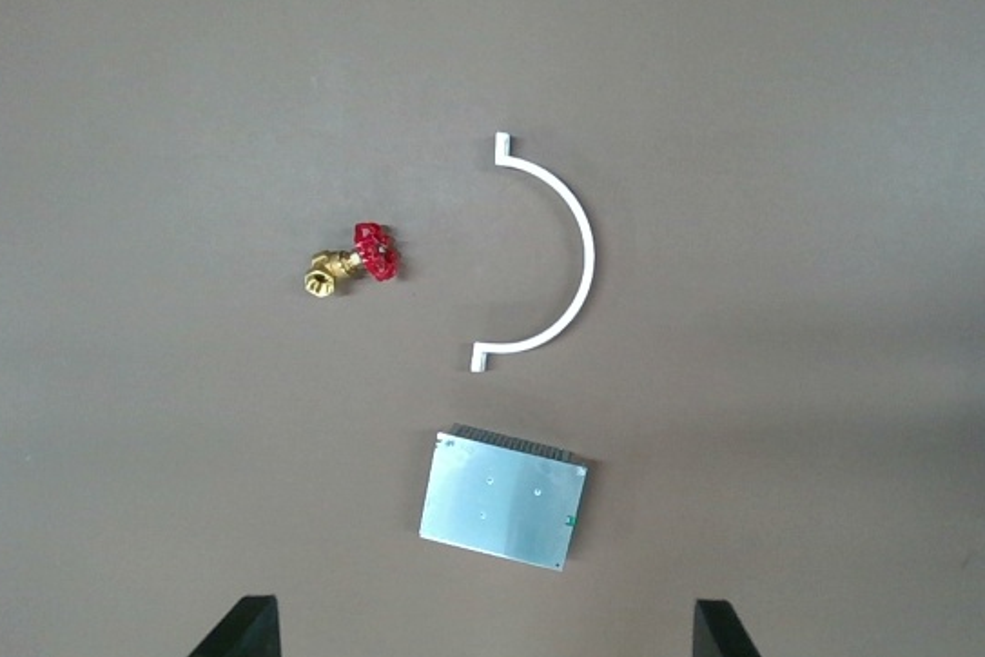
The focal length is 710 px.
[request] how far do the fingers have to go forward to get to the metal box seen at column 503, row 500
Measure in centimetres.
[reply] About 43.5 centimeters.
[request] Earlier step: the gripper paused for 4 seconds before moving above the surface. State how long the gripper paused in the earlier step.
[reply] 4 seconds
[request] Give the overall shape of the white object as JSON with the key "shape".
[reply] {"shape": "semicircular arc"}
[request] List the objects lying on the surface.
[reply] Brass valve, white curved piece, metal box
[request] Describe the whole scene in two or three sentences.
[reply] Three objects are spread out on a plain grey-brown surface: a brass valve with a red handwheel, a white curved piece with short bent ends, and a silvery metal box. The dark tips of a gripper show at the bottom edge of the view.
